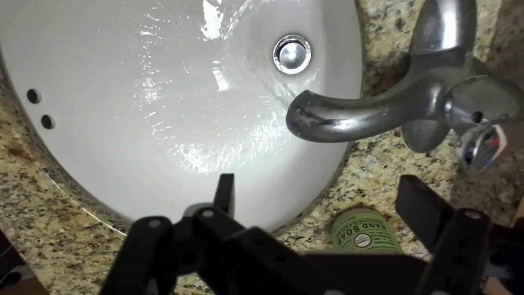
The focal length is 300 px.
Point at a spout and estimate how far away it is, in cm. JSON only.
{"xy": [326, 119], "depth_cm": 22.1}
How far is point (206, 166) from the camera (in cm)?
45.2
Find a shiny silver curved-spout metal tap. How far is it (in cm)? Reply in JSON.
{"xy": [448, 95], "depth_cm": 22.2}
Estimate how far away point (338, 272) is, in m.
0.088
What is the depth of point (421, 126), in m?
0.289
